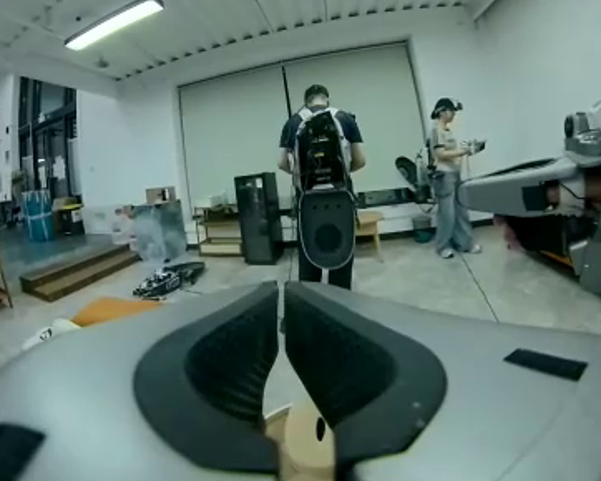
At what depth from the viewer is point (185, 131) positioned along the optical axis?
346.8 cm

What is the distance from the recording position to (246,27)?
2.35m

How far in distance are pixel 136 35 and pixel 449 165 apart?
3879mm

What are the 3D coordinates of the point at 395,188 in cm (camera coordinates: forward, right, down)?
(332.3, 132.2, -67.1)

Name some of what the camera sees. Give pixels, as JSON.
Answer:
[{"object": "tan container", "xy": [306, 468]}]

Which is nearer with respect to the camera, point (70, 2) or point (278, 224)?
point (70, 2)

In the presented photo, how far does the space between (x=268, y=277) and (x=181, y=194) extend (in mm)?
2056

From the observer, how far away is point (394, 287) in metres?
2.23

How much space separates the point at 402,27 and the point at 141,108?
4.23 metres

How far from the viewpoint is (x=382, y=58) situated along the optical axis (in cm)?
278.0

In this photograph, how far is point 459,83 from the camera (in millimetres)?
2625

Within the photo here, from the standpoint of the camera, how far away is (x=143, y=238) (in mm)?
3272

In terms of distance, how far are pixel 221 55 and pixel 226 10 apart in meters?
0.95

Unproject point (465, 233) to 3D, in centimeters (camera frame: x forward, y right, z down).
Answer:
(250.8, 175.9, 0.3)

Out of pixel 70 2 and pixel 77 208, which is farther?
pixel 77 208

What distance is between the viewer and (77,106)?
3.35 m

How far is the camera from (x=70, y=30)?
140.0 cm

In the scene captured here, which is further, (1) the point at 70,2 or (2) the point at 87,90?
(2) the point at 87,90
